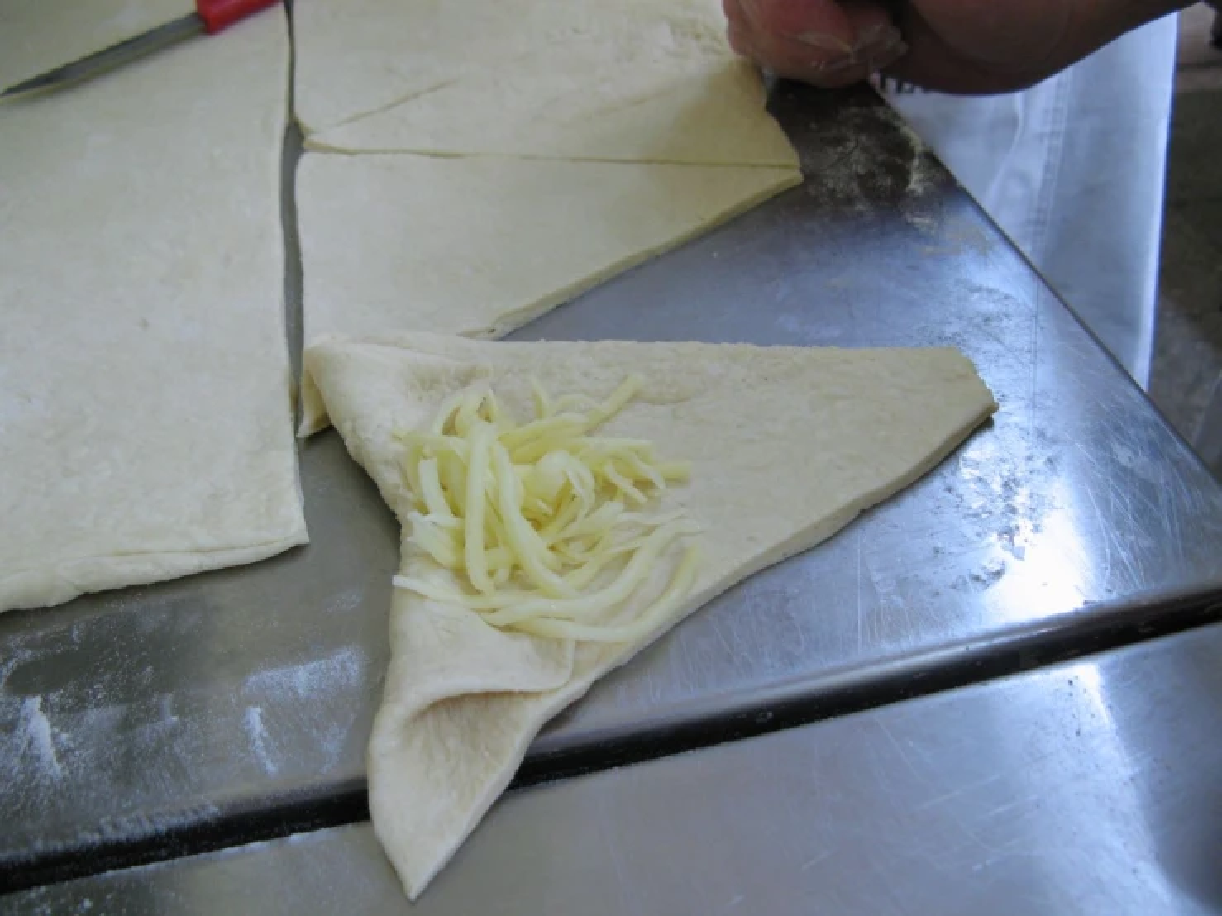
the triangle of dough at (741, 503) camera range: 37.5 cm
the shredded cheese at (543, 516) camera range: 36.2 cm
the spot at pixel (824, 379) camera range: 40.2 cm
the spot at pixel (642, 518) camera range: 36.7 cm
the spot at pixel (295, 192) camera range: 47.9 cm
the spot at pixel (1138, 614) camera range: 35.6 cm
